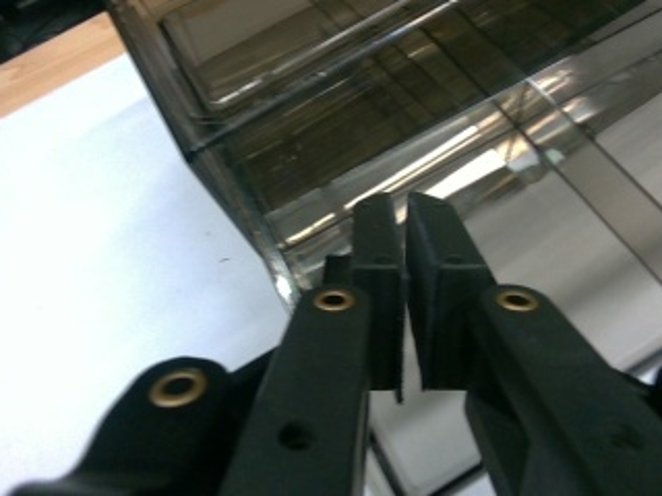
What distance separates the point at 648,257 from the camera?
16.7cm

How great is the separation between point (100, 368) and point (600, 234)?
0.218m

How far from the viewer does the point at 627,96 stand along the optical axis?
0.203 meters

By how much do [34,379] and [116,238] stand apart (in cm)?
7.1

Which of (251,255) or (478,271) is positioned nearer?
(478,271)

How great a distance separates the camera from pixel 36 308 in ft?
0.728

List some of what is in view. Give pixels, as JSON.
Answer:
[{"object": "smoky clear plastic compartment box", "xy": [549, 156]}]

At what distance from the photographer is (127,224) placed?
0.235 metres

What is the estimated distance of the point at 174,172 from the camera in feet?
0.807

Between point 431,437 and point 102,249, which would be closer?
point 431,437

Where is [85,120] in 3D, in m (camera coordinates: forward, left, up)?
(0.284, 0.148, 0.077)

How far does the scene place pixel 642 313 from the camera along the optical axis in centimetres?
15.8

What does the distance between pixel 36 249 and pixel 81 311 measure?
0.172 ft

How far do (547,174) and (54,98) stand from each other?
302 millimetres

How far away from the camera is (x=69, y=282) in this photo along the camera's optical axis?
225 millimetres

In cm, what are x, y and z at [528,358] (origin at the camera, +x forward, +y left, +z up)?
(6.1, -2.8, -1.5)

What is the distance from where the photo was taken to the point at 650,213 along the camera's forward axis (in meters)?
0.175

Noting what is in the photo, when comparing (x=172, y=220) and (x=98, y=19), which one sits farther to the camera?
(x=98, y=19)
